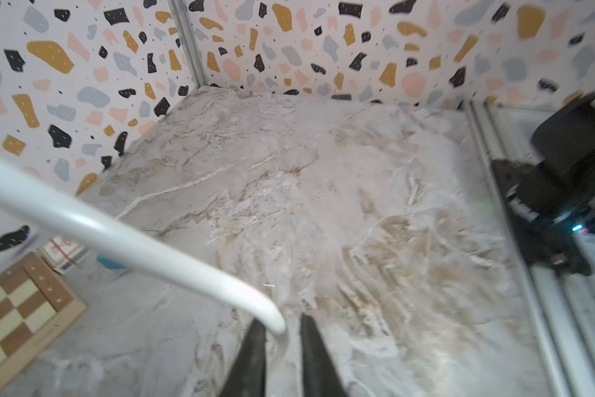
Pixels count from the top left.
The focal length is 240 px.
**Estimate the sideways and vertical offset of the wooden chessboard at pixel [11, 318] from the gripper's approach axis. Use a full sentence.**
To center the wooden chessboard at pixel [11, 318] on the tool axis, the gripper moves 324 mm to the left and 160 mm down.

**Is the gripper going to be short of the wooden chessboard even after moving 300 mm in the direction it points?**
no

